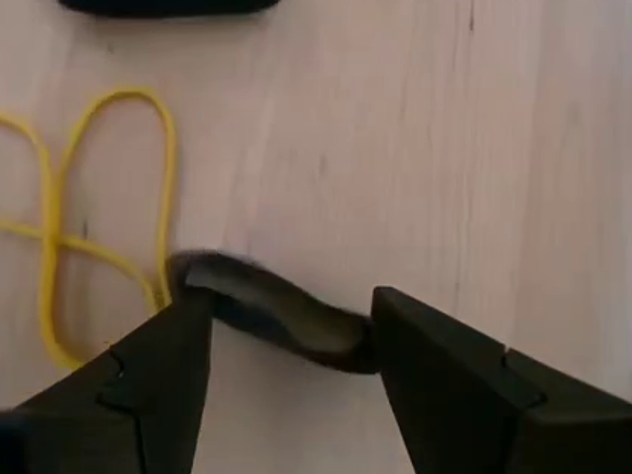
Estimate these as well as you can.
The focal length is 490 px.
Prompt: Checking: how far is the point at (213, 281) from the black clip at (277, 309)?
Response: 0.6 inches

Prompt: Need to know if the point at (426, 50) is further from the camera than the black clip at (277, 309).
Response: Yep

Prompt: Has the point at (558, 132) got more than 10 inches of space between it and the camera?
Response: Nope

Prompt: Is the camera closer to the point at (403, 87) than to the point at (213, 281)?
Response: Nope

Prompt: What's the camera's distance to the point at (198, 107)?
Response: 5.0 inches

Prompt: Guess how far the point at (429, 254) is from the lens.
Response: 6.0 inches

